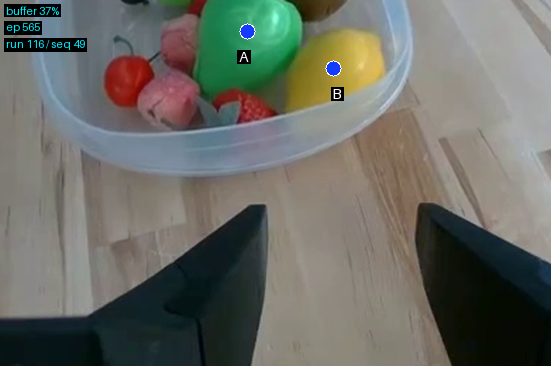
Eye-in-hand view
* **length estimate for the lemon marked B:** 0.048 metres
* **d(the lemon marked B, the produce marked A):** 0.043 metres
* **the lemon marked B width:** 0.033 metres
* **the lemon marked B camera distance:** 0.214 metres
